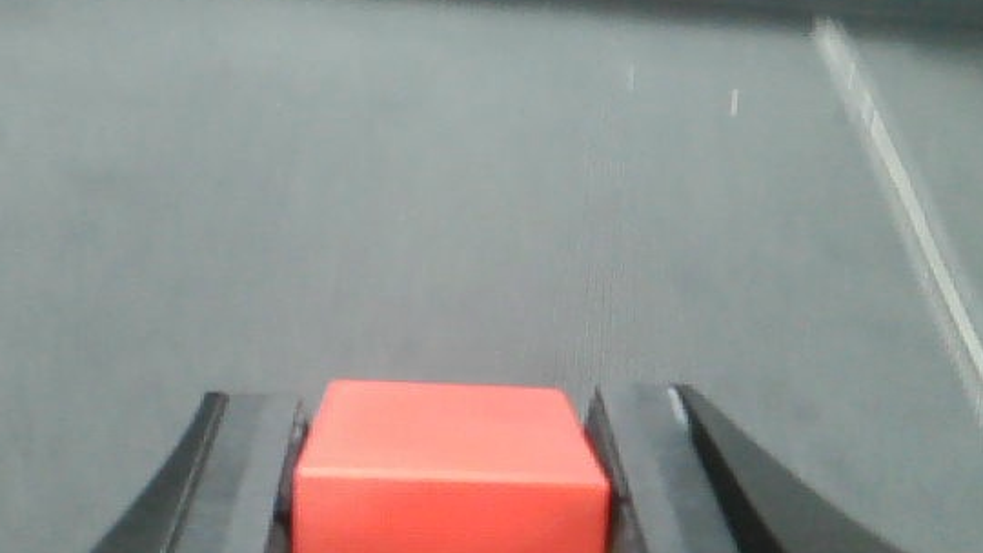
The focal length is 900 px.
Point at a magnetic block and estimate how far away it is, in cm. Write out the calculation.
Position in the image: (450, 502)
Endpoints: (293, 525), (605, 525)
Size in the image = 605 - 293 = 312 px
Physical size ~ 3.1 cm
Distance from the camera = focal length * physical size / size in the image = 900 * 3.1 / 312 = 8.9 cm
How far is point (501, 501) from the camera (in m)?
0.092
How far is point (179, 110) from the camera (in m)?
0.731
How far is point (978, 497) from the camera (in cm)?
40.7
